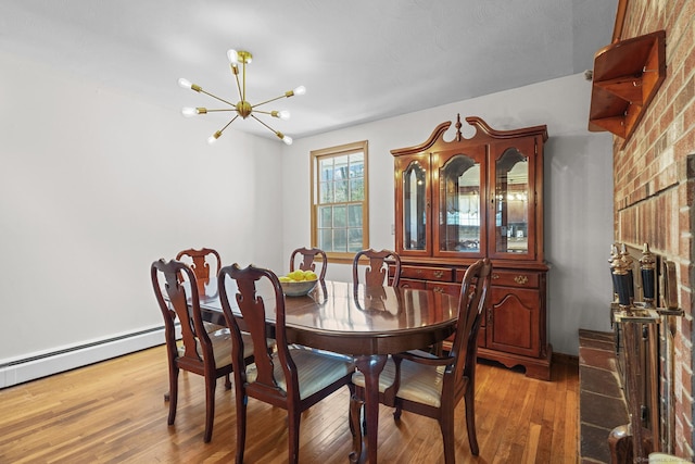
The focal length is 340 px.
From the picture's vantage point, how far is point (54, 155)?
9.68 ft

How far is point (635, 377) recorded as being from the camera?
0.88 meters

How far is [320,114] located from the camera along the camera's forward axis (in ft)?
12.9

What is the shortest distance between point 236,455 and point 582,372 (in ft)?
6.92

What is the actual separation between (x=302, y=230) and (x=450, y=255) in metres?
2.40

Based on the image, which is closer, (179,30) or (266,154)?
(179,30)

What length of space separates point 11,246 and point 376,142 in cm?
357

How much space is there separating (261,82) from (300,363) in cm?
244

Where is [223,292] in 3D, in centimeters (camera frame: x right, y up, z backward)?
(-63, -31, -172)

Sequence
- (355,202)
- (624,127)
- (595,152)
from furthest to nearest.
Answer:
(355,202) → (595,152) → (624,127)

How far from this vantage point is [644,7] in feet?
4.65

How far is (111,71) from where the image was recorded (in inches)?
114

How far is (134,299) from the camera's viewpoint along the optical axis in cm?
347

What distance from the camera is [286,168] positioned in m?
5.09

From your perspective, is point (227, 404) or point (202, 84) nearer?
point (227, 404)

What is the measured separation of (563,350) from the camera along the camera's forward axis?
3.02 metres

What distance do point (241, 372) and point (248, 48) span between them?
2210 mm

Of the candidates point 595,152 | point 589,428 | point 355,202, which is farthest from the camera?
point 355,202

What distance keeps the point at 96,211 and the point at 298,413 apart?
2.85 m

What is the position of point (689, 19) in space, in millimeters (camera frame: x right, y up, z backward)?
(897, 559, -896)

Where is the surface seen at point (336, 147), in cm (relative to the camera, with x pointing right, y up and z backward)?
(-15, 112, -453)

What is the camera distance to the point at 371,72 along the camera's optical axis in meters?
2.91
